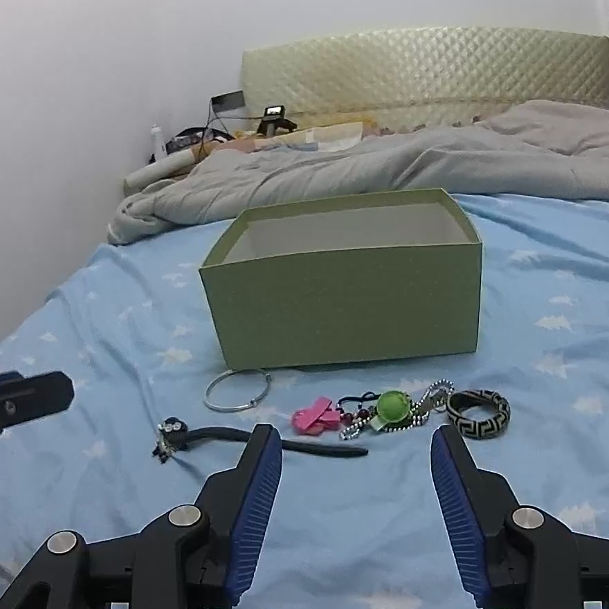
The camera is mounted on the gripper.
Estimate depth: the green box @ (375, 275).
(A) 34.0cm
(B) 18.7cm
A
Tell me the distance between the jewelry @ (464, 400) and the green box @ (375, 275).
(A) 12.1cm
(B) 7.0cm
A
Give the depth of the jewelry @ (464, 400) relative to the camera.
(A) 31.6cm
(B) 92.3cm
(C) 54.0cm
A
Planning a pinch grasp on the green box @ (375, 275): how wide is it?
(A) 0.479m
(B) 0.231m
B
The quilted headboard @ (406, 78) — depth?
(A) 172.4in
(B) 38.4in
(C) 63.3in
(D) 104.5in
C
